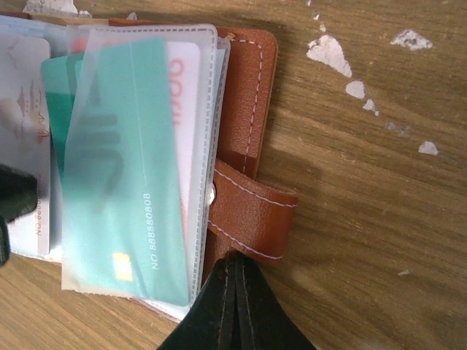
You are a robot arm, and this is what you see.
Counting items across the picture from one side, which side, left or right, should you count from for the teal credit card near column 122, row 243 to be counted before the white credit card near column 25, row 131?
Right.

Gripper's leading side when heading for the white credit card near column 25, row 131, camera view: left or right?
Left.

